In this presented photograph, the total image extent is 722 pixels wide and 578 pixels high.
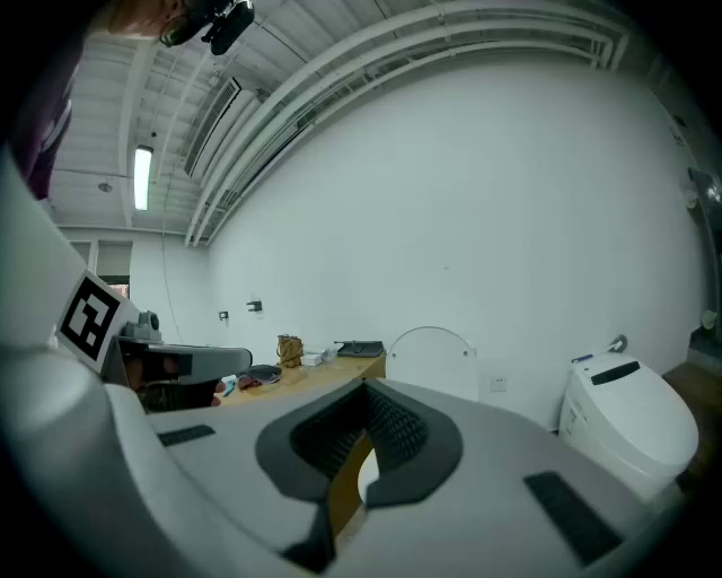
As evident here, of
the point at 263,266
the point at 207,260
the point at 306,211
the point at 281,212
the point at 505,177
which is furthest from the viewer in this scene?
the point at 207,260

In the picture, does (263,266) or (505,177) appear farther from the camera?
(263,266)

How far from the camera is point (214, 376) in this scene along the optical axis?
0.122 metres

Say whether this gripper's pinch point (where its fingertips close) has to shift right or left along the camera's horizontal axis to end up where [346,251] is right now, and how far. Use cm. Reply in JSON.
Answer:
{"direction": "left", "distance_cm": 9.8}

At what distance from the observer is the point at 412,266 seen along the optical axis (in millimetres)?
858

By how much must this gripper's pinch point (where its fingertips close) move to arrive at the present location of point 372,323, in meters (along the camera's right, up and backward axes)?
(0.062, -0.129, -0.874)

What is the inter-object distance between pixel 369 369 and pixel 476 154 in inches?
48.44

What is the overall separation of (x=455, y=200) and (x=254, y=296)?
1.956 m

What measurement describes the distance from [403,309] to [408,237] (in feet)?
1.263

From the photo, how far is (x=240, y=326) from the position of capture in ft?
6.251

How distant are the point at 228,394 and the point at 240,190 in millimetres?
2376

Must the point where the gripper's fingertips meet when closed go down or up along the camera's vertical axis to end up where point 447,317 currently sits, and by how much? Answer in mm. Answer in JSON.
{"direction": "down", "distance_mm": 72}

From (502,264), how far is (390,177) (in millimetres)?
765

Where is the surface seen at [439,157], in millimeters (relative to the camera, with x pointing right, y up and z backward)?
(416, 740, -746)

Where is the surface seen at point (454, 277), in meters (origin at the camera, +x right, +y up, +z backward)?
(0.435, 0.073, -0.760)

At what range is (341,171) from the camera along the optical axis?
3.487ft

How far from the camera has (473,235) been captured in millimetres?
705

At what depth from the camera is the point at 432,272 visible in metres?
0.810

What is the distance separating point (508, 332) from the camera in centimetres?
63.8

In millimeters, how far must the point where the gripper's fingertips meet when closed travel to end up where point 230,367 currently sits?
133

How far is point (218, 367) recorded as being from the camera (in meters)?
0.128

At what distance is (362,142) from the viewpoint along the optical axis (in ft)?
3.186

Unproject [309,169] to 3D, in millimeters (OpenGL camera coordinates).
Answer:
(-453, 1033, -1221)

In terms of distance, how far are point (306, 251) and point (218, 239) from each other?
2408 mm

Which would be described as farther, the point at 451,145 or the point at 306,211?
the point at 306,211

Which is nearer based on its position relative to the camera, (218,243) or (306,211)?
(306,211)

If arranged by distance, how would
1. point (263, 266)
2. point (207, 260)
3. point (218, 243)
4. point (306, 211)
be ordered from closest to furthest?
point (306, 211), point (263, 266), point (218, 243), point (207, 260)
